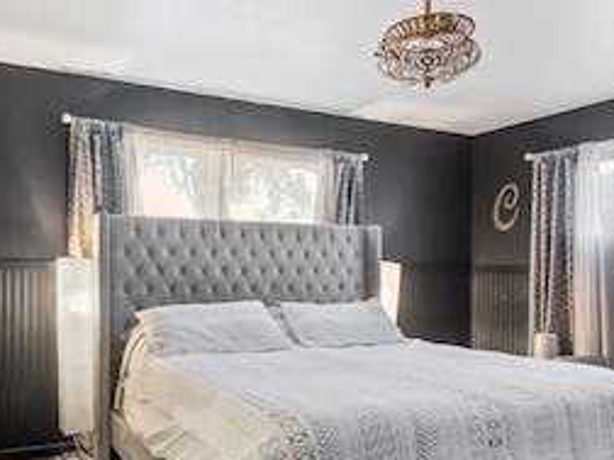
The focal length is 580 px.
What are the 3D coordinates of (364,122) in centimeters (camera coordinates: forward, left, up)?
(529, -43, 89)

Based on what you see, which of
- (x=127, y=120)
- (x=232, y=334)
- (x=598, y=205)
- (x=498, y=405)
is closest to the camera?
(x=498, y=405)

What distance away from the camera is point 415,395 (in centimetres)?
220

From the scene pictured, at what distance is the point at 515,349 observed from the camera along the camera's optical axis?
5.35 metres

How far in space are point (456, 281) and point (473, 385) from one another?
3.42 m

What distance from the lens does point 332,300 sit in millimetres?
4607

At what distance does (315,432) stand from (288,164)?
319cm

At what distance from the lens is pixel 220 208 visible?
4.37 m

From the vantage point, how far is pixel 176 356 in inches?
121

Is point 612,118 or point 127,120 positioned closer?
point 127,120

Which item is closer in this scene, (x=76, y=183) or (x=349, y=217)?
(x=76, y=183)

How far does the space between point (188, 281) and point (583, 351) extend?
306 cm

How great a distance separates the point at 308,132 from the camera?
493cm

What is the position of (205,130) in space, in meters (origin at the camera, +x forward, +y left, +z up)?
(4.38, 0.81, 0.72)

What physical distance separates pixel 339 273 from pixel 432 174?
160 cm

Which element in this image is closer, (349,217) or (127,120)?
(127,120)

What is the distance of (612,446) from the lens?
2.44 metres

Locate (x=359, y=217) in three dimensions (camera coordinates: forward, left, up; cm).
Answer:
(508, -38, 7)

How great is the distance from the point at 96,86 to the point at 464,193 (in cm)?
357

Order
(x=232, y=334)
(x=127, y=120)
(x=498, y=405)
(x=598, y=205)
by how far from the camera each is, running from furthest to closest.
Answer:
(x=598, y=205), (x=127, y=120), (x=232, y=334), (x=498, y=405)

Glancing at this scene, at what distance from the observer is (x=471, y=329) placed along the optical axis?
18.9ft

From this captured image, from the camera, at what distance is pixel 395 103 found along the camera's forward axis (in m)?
4.87

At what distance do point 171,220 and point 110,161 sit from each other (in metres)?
0.57
